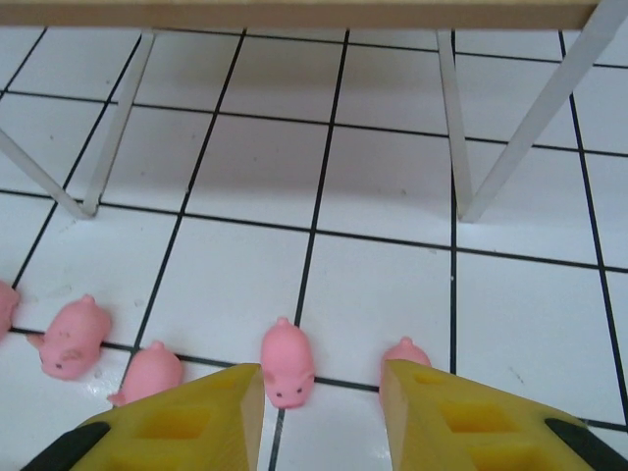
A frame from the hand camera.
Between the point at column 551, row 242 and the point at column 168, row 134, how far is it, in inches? 12.1
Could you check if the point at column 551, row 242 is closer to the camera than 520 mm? yep
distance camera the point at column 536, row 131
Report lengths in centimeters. 19.0
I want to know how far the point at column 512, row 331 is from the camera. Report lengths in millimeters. 246
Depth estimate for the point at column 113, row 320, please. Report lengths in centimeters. 25.6
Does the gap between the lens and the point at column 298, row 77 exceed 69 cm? nope
